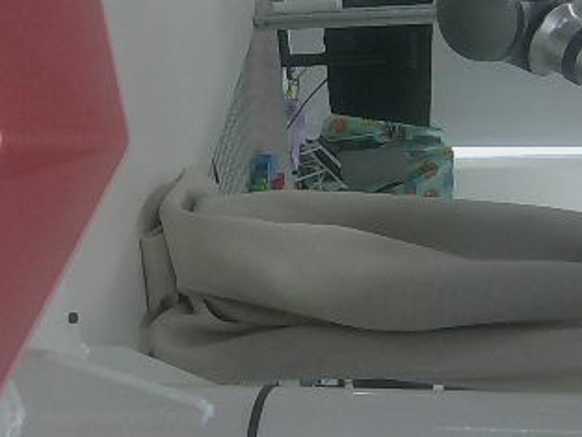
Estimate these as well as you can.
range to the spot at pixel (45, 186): 59.9 centimetres
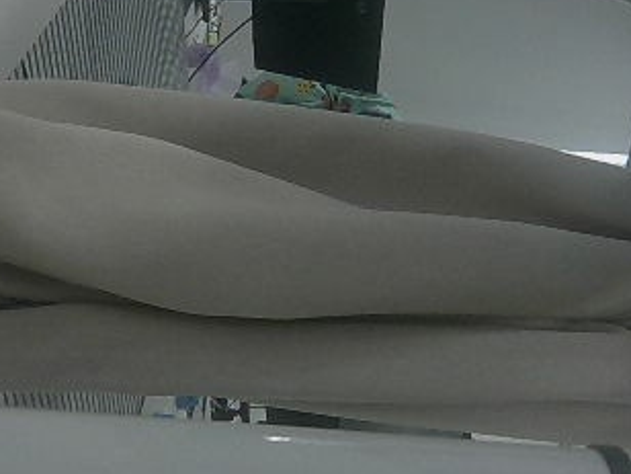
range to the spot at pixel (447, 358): 64.6 centimetres
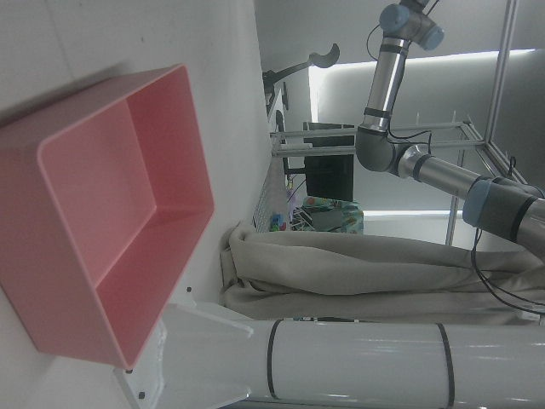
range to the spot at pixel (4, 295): 36.1 centimetres
